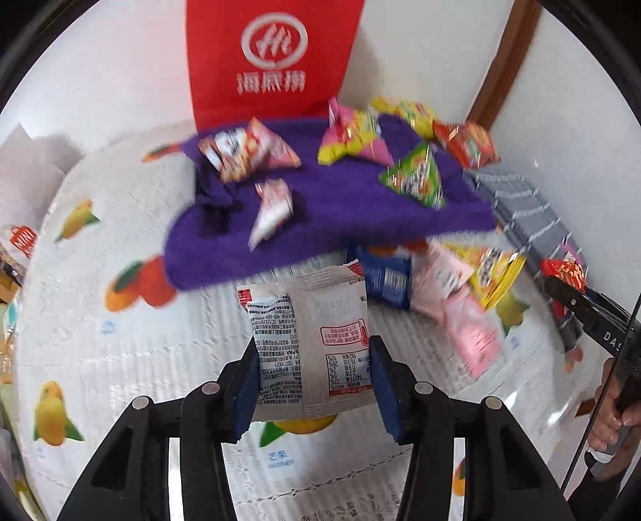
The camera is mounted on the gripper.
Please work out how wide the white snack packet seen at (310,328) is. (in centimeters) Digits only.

5.1

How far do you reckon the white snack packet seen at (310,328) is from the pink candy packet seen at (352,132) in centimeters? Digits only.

26.3

